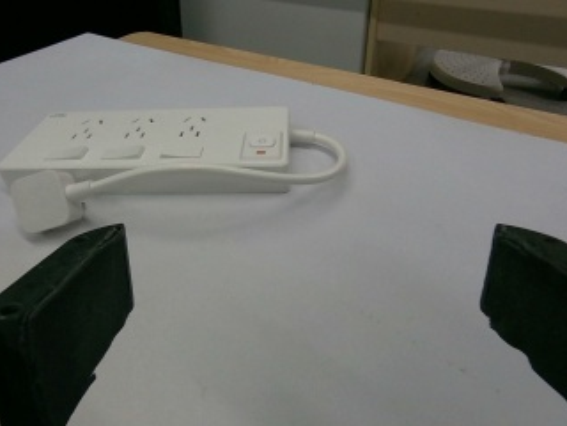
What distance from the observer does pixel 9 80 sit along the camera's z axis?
18.00 inches

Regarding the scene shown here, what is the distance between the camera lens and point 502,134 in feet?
1.07

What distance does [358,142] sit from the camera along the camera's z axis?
12.72 inches

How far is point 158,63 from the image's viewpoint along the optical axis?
0.48 metres

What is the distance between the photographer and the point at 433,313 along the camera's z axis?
19.9 centimetres

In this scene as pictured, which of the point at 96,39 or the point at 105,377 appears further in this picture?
the point at 96,39

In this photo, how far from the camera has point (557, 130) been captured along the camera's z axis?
1.202ft

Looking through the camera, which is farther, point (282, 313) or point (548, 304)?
point (282, 313)

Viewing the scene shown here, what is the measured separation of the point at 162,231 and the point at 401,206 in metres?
0.16

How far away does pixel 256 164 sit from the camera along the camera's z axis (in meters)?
0.26

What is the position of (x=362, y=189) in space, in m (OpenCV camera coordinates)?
(0.056, -0.017, 0.277)

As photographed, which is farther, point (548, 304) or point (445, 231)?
point (445, 231)

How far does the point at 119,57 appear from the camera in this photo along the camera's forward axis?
19.71 inches

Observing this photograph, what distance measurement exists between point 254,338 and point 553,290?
141 millimetres

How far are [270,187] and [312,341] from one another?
119 mm

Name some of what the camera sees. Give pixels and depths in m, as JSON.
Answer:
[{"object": "plug", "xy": [41, 201], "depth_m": 0.237}]

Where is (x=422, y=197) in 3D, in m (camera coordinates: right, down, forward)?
(0.095, -0.010, 0.267)

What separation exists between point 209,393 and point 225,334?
0.03 m
